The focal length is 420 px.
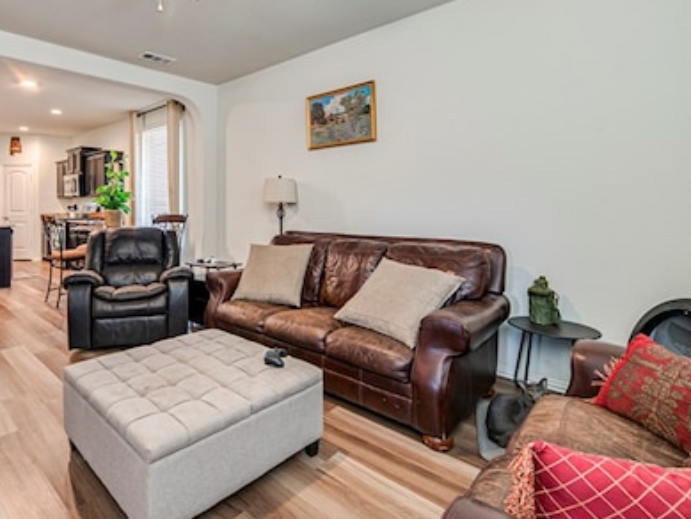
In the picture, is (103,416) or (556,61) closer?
(103,416)

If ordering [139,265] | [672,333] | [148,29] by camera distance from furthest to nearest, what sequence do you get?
[139,265] > [148,29] > [672,333]

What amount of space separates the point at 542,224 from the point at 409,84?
1427 millimetres

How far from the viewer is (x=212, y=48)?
3.62 m

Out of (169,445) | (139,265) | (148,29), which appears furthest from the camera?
(139,265)

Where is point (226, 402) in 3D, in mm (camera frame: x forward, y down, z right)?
(1663, 564, -495)

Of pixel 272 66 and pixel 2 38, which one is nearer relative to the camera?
pixel 2 38

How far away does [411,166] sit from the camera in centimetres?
347

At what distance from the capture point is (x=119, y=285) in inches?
139

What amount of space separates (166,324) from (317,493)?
81.9 inches

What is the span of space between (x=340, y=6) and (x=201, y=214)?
2.85 m

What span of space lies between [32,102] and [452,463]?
6450 millimetres

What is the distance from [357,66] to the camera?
3.64m

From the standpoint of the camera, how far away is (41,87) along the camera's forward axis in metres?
4.37

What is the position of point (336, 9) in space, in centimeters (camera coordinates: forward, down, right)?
(308, -189, -10)

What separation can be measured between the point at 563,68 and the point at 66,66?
3936mm

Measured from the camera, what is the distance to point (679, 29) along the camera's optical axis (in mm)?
2568

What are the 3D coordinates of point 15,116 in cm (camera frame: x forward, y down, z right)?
(577, -235, -544)

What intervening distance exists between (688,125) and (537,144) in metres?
0.69

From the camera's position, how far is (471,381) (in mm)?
2572

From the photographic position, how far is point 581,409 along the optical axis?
1.79 m

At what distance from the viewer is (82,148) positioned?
22.8 feet
